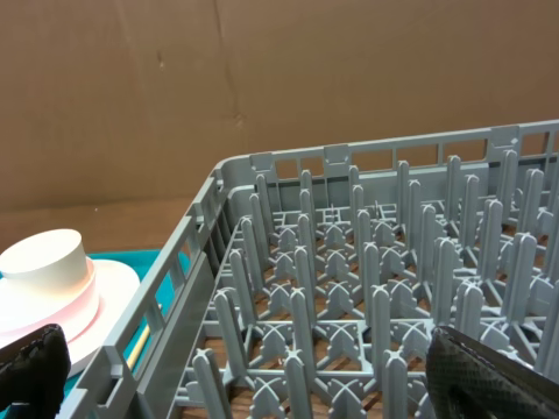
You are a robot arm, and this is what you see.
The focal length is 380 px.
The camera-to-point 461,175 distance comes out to 434 mm.
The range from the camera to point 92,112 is 607 mm.
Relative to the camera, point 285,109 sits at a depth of 572 mm.
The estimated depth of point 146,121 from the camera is 605 mm.
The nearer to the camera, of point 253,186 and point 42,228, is point 253,186.
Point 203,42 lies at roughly 538 mm from the camera.
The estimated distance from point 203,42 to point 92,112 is 228 mm.
